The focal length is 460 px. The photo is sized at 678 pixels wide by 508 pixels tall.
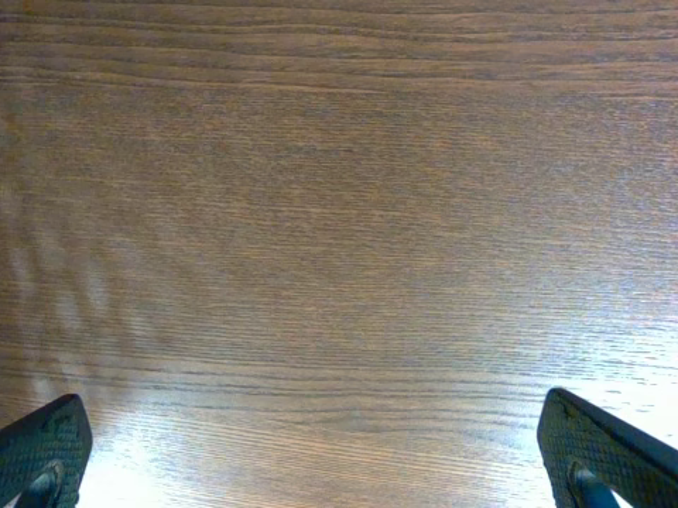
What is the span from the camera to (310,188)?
21.2 centimetres

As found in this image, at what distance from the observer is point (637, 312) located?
0.690 ft

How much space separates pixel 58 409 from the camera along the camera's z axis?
0.269ft

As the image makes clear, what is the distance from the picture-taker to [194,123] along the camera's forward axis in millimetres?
210

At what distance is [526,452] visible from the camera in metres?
0.234

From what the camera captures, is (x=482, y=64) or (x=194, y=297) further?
(x=194, y=297)

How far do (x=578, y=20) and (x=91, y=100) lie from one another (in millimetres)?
215

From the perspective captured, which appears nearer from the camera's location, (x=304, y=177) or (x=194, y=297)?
(x=304, y=177)

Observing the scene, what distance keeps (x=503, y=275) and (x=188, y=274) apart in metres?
0.152

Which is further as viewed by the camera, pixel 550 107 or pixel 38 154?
pixel 38 154

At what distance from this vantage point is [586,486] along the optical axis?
0.276ft

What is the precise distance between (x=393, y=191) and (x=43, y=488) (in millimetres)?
166

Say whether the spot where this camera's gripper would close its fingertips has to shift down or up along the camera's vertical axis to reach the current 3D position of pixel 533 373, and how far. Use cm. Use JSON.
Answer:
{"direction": "down", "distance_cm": 2.3}

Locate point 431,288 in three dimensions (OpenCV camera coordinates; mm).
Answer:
(43, 16, 218)

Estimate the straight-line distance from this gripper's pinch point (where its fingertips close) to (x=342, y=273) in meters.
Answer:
0.128

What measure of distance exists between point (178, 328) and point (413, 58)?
0.569 feet

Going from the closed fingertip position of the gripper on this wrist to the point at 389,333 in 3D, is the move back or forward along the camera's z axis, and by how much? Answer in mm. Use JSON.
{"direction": "forward", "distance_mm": 131}

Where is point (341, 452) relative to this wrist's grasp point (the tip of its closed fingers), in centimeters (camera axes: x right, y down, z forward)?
(0.6, 7.3, 15.1)

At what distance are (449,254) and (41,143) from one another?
20.7cm

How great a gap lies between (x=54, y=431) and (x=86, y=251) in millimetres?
176

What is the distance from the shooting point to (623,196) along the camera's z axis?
7.81 inches

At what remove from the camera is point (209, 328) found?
0.775ft

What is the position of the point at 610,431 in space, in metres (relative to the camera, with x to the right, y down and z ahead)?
(0.044, 0.029, 0.076)

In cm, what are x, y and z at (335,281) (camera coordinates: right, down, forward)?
(-0.2, 1.3, 22.2)

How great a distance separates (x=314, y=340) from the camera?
0.231 metres
